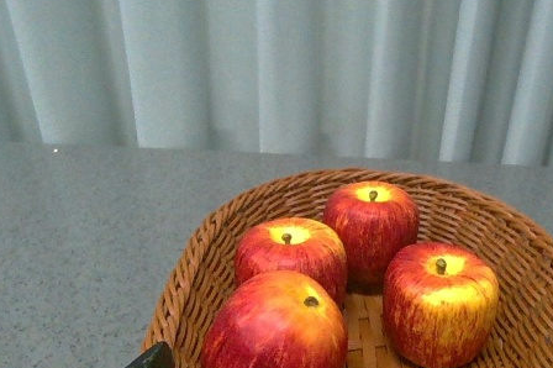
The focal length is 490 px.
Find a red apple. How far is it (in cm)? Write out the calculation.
Location: (301, 245)
Endpoints: (238, 245), (346, 266)
Size in the image = √((346 − 238)² + (266 − 245)²) = 110 px
Actual size ≈ 6.8 cm
Depth = focal length × actual size ÷ size in the image = 490 × 6.8 ÷ 110 = 30.3 cm
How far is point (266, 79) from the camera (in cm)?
61.0
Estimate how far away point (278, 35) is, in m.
0.58
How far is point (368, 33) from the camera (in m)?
0.60
